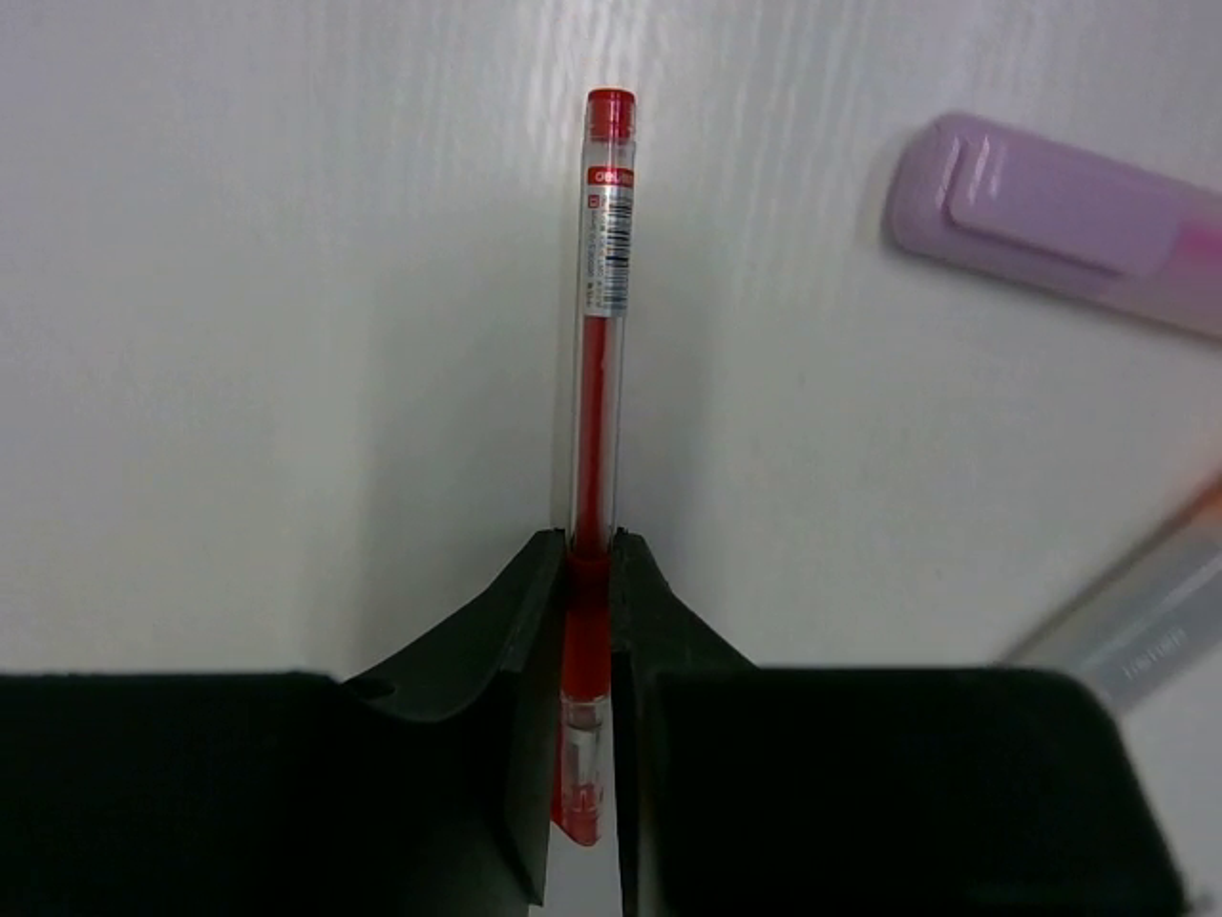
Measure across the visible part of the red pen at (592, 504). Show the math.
Physical size ≈ 14.6 cm
Edges: (578, 843), (611, 89)
Size in pixels = √((611 - 578)² + (843 - 89)²) = 755 px
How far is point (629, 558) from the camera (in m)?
0.127
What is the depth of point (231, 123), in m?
0.126
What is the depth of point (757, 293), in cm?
13.9
